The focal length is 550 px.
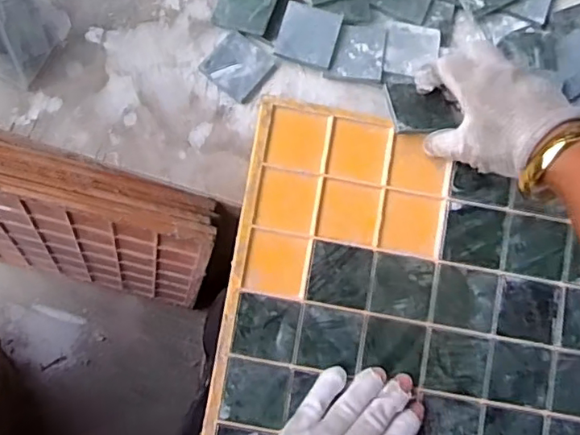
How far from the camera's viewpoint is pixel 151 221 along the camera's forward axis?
1.876ft

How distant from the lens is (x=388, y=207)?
0.469 meters

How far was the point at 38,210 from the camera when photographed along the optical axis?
58.6 cm

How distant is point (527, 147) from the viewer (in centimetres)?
38.5

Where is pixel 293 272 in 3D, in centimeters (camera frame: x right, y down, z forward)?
(0.1, 4.4, 45.1)

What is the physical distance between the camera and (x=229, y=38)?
0.473 metres

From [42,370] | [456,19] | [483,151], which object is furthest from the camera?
[42,370]

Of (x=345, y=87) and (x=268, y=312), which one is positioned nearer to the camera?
(x=268, y=312)

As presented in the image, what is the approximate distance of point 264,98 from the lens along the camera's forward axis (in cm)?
46.2

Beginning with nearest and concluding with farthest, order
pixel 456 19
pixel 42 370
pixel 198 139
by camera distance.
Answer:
pixel 198 139, pixel 456 19, pixel 42 370

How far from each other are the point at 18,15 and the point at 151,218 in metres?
0.239

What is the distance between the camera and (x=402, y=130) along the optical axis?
0.468 metres

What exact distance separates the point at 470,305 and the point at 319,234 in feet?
0.435

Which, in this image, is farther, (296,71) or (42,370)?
(42,370)

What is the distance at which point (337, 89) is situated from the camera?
490mm

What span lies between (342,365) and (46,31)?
0.367 metres

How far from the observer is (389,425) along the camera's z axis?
0.428m

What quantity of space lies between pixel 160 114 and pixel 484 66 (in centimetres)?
25.1

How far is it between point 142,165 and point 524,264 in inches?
12.70

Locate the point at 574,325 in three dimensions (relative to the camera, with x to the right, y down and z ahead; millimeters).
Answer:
(223, 86, 480)

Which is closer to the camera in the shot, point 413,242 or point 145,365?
point 413,242

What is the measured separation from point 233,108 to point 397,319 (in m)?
0.221

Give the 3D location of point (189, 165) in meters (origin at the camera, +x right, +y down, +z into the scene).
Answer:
(-0.086, -0.044, 0.456)
